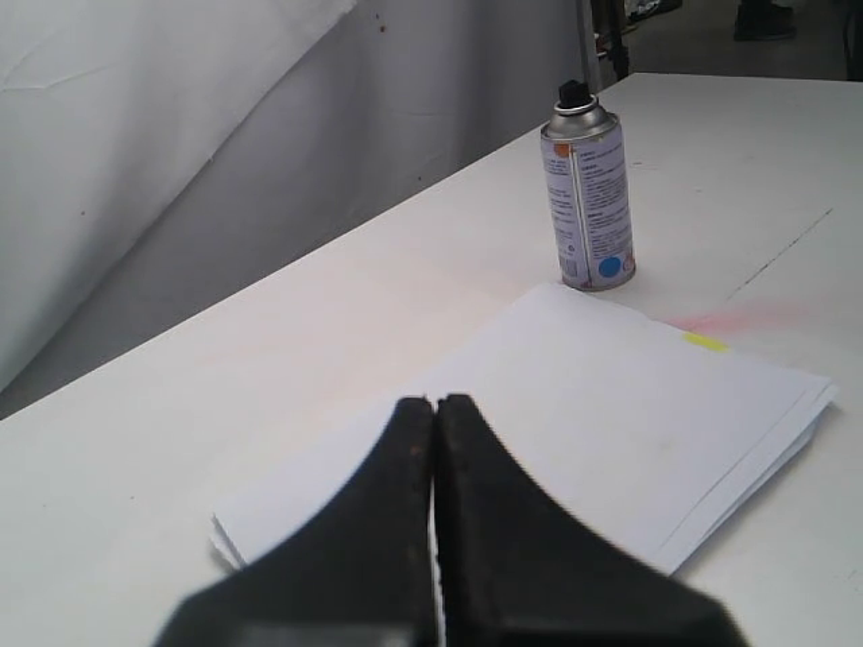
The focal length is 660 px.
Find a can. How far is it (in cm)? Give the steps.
Position in the image: (587, 202)
Edges: (576, 81), (596, 290)
Apparent size = √((596 − 576)² + (290 − 81)²) = 210 px
Physical size ≈ 16.3 cm
Distance from the camera = focal length × physical size ÷ apparent size = 660 × 16.3 ÷ 210 = 51.2 cm
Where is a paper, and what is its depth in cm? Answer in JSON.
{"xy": [607, 419], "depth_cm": 40.9}
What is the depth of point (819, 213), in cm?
55.5
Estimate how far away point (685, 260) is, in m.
0.54
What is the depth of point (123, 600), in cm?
38.8
